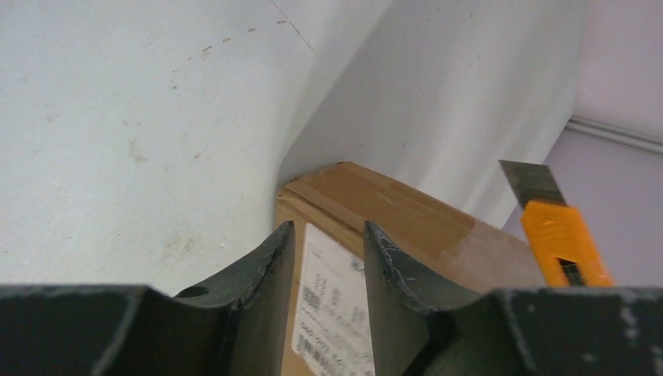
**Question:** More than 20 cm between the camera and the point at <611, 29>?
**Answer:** Yes

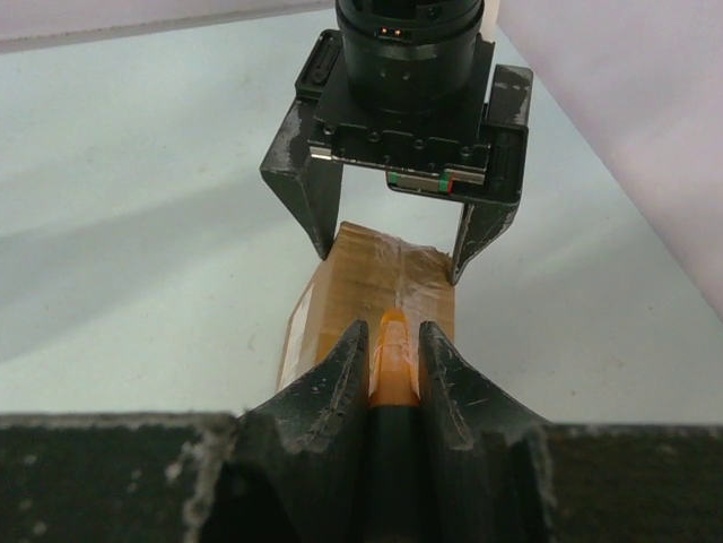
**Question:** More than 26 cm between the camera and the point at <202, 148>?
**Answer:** Yes

